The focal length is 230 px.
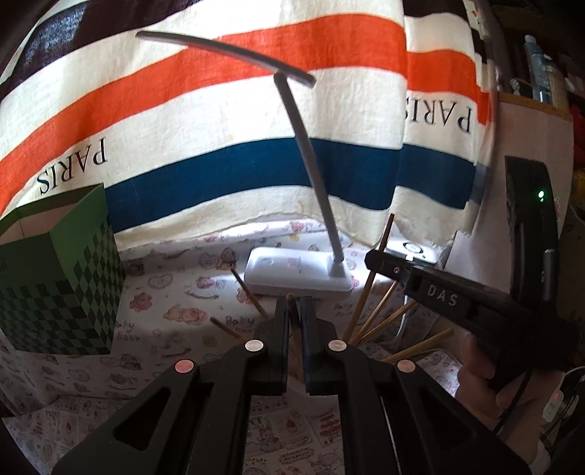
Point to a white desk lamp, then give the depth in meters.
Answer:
(296,272), 0.266 meters

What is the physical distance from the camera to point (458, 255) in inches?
13.12

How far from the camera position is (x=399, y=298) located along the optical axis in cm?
34.6

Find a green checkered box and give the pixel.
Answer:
[61, 285]

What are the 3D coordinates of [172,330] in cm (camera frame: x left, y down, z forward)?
(11.9, 8.7, 19.2)

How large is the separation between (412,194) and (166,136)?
1.067ft

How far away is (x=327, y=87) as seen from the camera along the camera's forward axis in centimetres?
18.0

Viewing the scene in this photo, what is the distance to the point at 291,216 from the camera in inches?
13.53

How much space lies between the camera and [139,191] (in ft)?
0.748

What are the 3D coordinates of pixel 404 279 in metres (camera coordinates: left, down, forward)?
(-0.084, 0.026, 0.150)

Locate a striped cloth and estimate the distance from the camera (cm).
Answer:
[219, 128], 22.3 cm

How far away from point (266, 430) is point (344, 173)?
32.6 cm

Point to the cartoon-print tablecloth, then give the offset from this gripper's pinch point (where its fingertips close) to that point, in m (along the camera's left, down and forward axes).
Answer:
(175, 317), offset (0.121, 0.043, 0.075)

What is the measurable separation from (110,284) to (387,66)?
1.171 ft

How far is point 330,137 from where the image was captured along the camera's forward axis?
0.207m

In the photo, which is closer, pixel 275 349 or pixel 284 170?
pixel 275 349

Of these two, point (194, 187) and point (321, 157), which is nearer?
point (321, 157)

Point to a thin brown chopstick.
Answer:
(291,321)

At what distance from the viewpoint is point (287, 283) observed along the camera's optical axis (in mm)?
250

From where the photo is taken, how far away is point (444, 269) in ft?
1.202

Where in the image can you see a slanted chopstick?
[384, 238]

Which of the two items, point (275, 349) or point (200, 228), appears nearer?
point (275, 349)

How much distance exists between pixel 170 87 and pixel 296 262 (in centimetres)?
26.9
